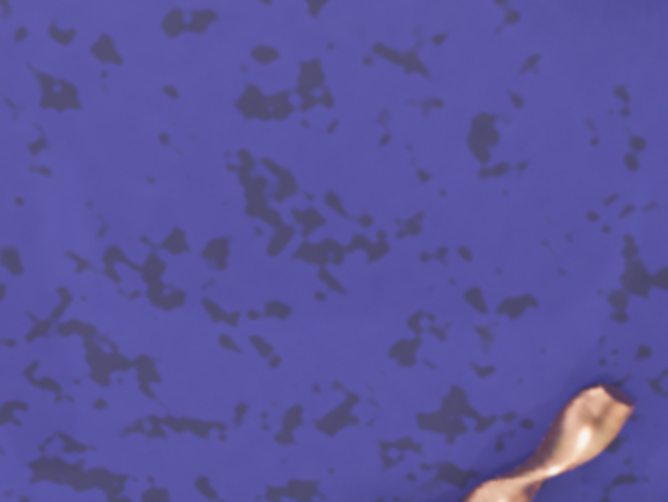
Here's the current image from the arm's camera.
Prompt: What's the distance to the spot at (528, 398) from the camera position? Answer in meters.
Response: 0.144 m

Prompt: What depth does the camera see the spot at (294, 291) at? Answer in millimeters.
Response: 140 mm

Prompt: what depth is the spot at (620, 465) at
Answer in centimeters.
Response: 14.7 cm

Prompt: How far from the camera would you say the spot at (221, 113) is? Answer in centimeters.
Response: 13.1 cm

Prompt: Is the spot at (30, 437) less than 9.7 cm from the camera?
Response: no

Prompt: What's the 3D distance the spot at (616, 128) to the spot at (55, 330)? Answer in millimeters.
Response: 68 mm

